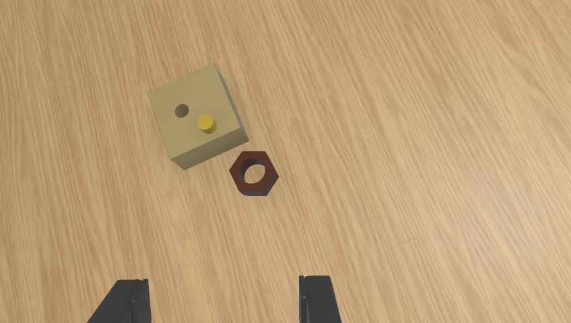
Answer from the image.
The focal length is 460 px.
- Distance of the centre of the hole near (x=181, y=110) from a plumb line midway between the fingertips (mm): 172
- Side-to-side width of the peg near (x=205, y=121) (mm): 13
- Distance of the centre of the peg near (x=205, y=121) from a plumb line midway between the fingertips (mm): 148
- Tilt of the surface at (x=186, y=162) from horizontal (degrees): 90
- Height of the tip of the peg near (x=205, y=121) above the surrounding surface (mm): 9
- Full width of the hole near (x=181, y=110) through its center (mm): 12
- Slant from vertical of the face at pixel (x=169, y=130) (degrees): 90
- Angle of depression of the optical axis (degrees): 70
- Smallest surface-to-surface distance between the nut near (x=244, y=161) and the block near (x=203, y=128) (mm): 13
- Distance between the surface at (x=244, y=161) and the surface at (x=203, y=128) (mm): 41
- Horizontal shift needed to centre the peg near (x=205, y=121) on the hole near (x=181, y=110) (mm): 28
